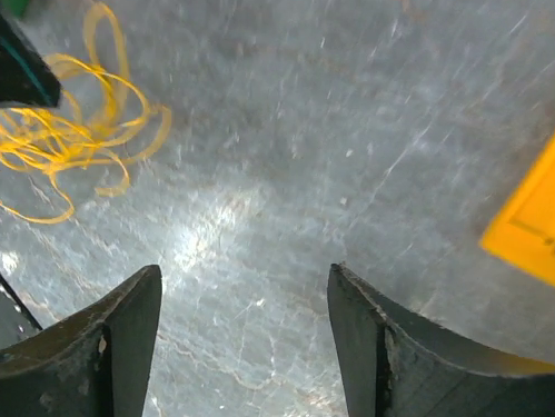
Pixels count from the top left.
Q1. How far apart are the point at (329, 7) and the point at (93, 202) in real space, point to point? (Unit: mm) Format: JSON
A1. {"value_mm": 183}

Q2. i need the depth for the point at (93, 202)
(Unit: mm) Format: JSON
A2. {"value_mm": 271}

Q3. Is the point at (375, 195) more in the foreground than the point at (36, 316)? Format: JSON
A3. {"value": true}

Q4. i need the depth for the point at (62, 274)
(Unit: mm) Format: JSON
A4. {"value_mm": 275}

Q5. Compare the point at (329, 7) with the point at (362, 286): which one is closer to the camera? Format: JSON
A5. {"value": "point at (362, 286)"}

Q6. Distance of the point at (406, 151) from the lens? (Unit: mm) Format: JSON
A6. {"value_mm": 231}

